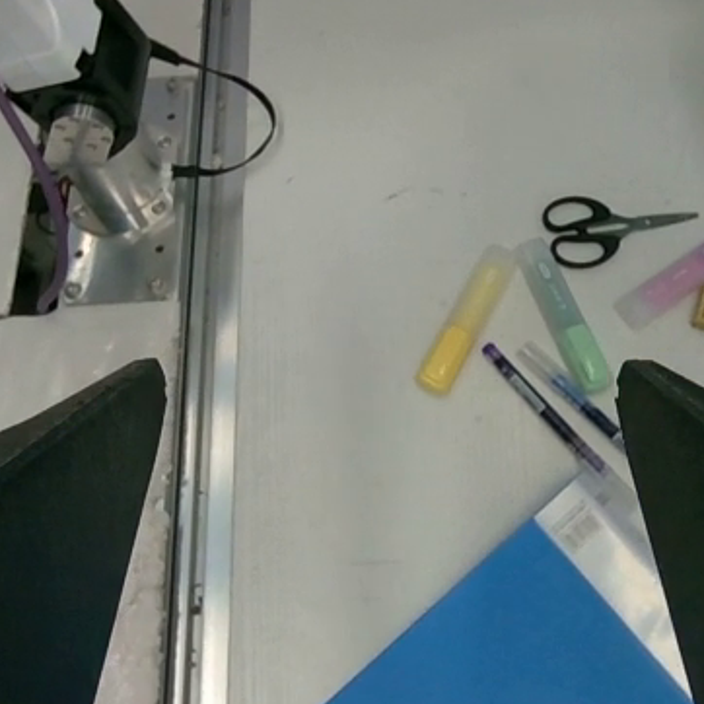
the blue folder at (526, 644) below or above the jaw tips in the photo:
below
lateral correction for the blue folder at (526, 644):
right
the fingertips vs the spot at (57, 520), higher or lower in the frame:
higher
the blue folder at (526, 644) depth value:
44cm
